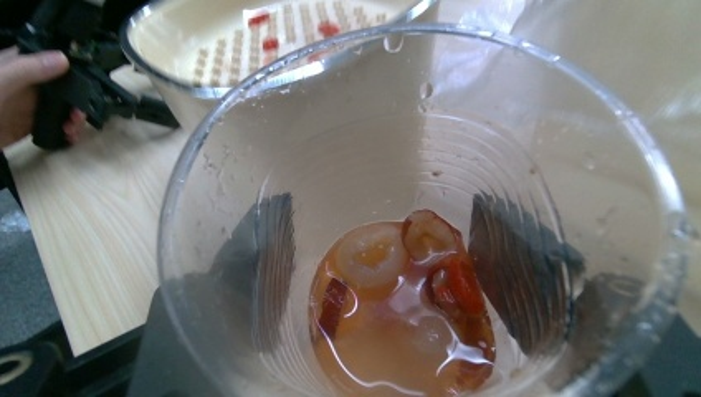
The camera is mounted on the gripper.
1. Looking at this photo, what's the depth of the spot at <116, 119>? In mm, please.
From where the picture was taken, the spot at <116, 119> is about 386 millimetres away.
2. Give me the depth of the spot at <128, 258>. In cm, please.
Seen from the camera, the spot at <128, 258> lies at a depth of 26.2 centimetres.
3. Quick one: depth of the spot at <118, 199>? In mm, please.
From the viewpoint of this photo, the spot at <118, 199> is 305 millimetres away.
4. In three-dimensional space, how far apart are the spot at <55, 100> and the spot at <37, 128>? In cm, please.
The distance from the spot at <55, 100> to the spot at <37, 128> is 4.1 centimetres.
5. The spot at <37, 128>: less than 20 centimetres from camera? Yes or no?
No
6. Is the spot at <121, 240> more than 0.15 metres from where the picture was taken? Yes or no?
Yes
